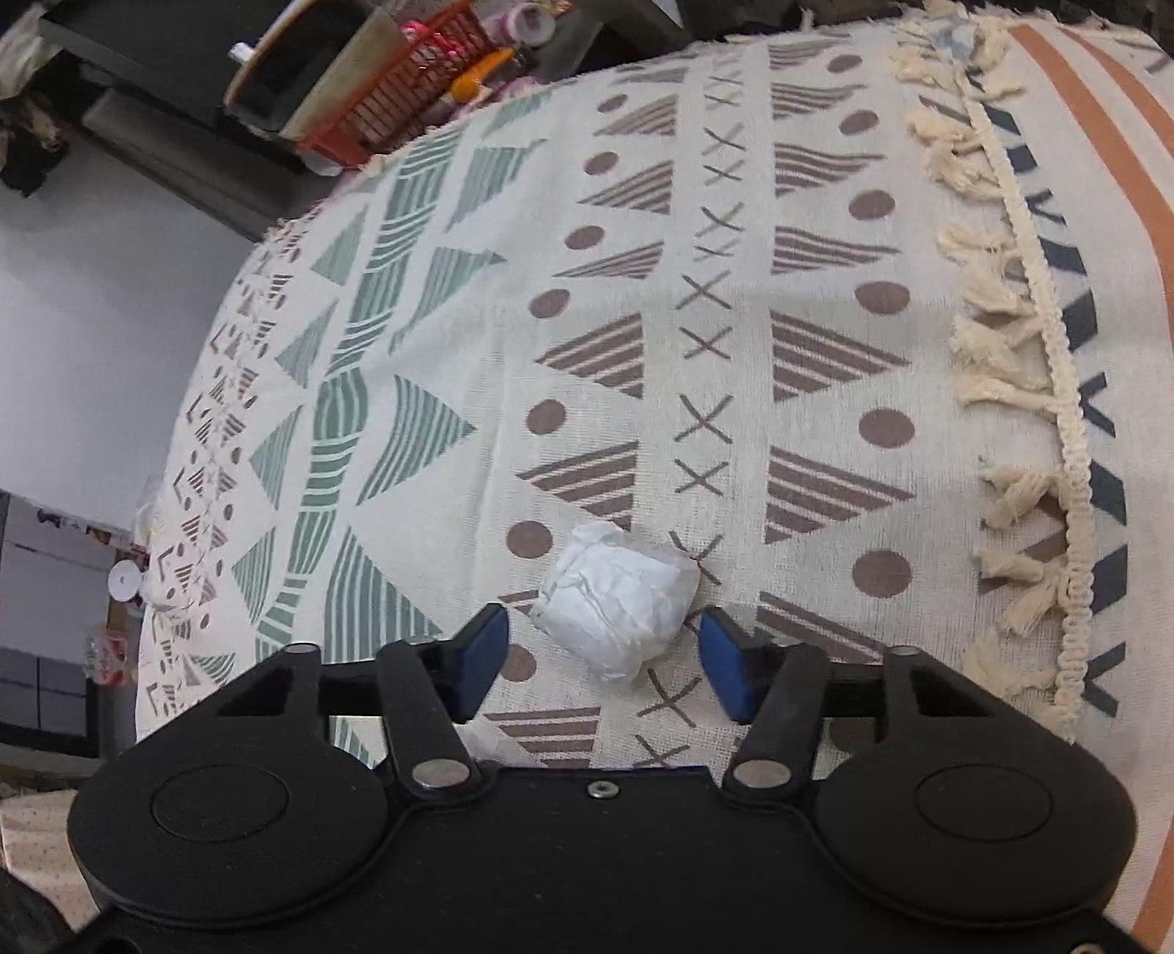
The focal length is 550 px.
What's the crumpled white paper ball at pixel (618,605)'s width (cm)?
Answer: 4.1
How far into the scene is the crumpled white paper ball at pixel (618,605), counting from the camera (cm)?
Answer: 14.7
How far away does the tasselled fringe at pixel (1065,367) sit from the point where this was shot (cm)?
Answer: 11.7
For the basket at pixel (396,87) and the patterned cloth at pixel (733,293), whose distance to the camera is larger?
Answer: basket
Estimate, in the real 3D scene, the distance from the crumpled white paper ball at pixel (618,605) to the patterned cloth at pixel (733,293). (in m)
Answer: 0.111
